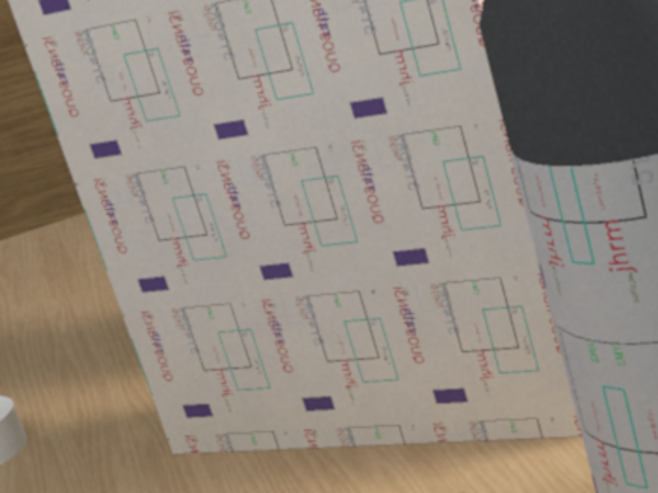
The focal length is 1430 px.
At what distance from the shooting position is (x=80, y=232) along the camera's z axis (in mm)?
1051

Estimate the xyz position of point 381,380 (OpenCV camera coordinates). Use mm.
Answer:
(21, 54, 576)

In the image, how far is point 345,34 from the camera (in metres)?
0.520

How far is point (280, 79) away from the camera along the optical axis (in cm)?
54.0

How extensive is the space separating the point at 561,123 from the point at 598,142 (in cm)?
1.1

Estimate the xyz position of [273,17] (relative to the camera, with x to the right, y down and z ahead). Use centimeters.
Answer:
(-2.0, -8.4, 53.0)

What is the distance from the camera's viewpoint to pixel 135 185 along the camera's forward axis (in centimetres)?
58.9

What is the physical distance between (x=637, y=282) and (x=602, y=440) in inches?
2.23

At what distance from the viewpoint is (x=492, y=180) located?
0.519 metres

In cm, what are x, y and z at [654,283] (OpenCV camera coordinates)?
(8.5, 1.0, 37.0)

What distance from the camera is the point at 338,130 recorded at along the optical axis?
538 millimetres

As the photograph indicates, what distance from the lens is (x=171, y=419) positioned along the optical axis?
0.633m

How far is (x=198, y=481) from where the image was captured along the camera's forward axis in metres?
0.609

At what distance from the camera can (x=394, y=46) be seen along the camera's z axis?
514 millimetres
